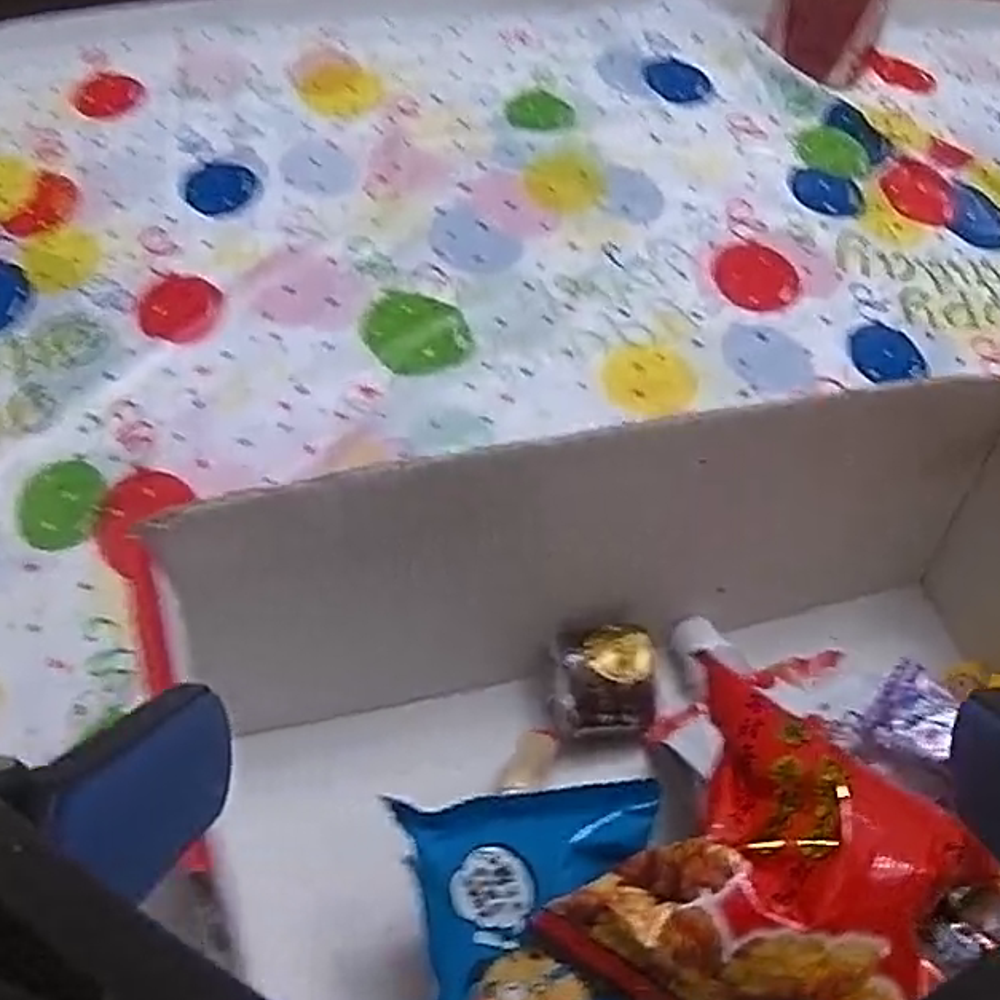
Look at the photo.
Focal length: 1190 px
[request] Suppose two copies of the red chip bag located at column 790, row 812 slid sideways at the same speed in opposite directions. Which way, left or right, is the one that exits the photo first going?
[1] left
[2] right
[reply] 2
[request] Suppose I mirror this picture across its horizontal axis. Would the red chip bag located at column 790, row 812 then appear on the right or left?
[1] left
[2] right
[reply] 2
